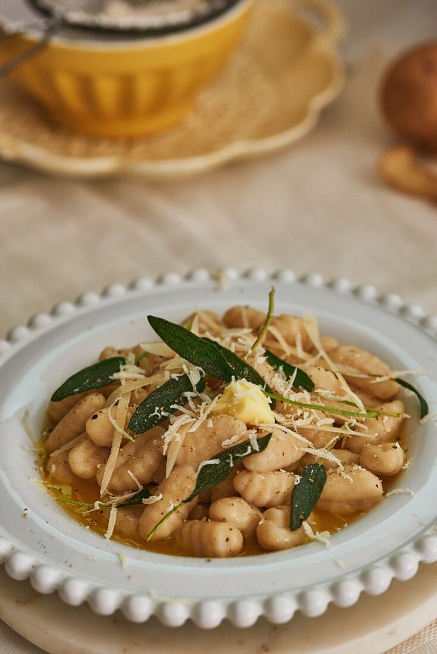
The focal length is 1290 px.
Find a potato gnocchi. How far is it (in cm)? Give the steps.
Location: (214, 430)
Endpoints: (46, 453), (405, 417)
Size in the image = sqrt((405 - 46)**2 + (453 - 417)**2) = 361 px
Physical size ~ 15.5 cm
Distance = focal length * physical size / size in the image = 1290 * 15.5 / 361 = 55.4 cm
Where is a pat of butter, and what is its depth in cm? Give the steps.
Location: (245, 403)
Endpoints: (222, 395), (273, 414)
Size in the image = sqrt((273 - 222)**2 + (414 - 395)**2) = 54 px
Physical size ~ 2.3 cm
Distance = focal length * physical size / size in the image = 1290 * 2.3 / 54 = 54.9 cm
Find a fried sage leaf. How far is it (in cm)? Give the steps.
Location: (216, 472)
Endpoints: (145, 538), (270, 433)
Size in the image = sqrt((270 - 145)**2 + (538 - 433)**2) = 163 px
Physical size ~ 6.8 cm
Distance = focal length * physical size / size in the image = 1290 * 6.8 / 163 = 53.8 cm
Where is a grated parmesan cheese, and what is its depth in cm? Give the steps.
Location: (116, 440)
Endpoints: (103, 494), (126, 393)
Size in the image = sqrt((126 - 103)**2 + (494 - 393)**2) = 104 px
Physical size ~ 4.4 cm
Distance = focal length * physical size / size in the image = 1290 * 4.4 / 104 = 54.6 cm
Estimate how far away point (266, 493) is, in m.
0.53
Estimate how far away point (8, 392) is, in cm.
60.0
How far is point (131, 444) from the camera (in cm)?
55.7
